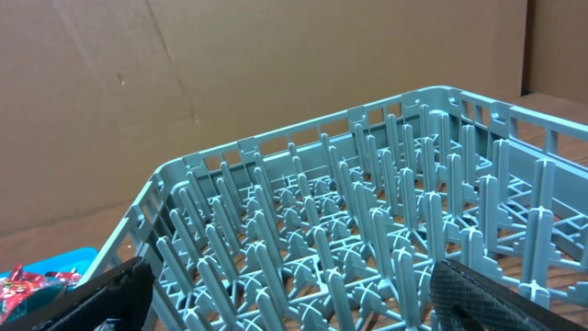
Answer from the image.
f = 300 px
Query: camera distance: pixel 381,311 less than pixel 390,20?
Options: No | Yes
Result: Yes
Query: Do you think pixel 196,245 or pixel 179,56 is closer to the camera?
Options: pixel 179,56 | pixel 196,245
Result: pixel 196,245
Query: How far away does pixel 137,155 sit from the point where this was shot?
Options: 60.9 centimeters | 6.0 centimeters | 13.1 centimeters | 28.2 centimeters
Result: 60.9 centimeters
